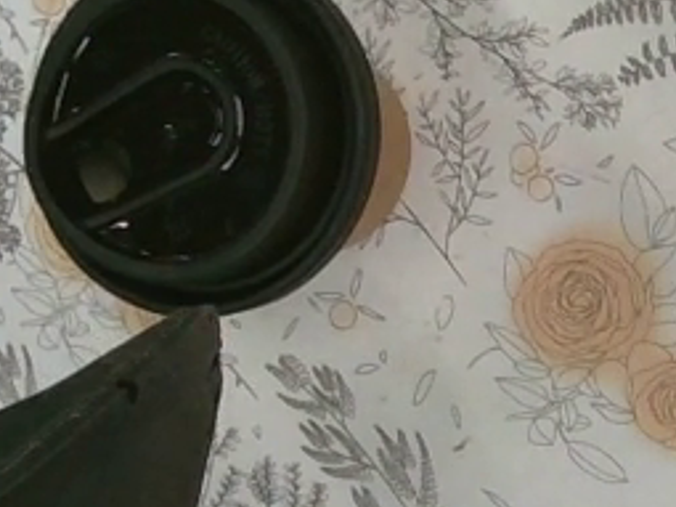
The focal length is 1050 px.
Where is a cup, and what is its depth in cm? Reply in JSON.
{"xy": [213, 134], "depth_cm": 23.6}
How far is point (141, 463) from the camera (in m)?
0.114
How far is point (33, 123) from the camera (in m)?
0.239
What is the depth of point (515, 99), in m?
0.327
